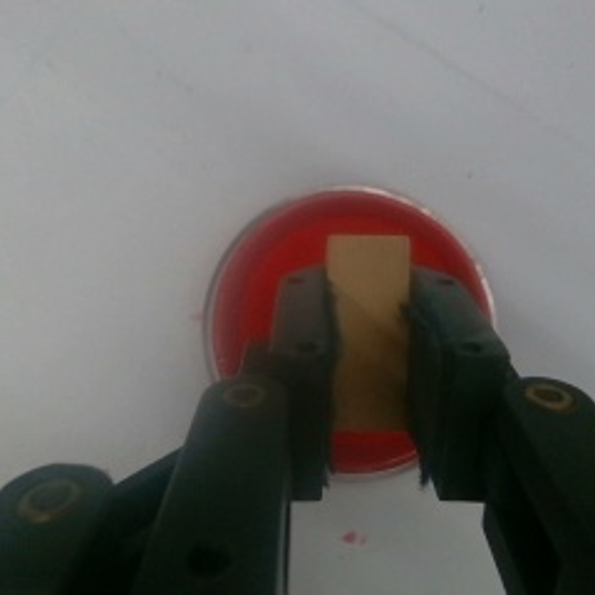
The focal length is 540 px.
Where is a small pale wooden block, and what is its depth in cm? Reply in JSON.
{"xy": [368, 259], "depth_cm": 9.6}
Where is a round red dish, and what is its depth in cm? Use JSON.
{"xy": [281, 244], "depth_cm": 14.6}
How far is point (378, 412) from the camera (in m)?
0.093
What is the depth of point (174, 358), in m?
0.153
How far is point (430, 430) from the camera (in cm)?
8.0
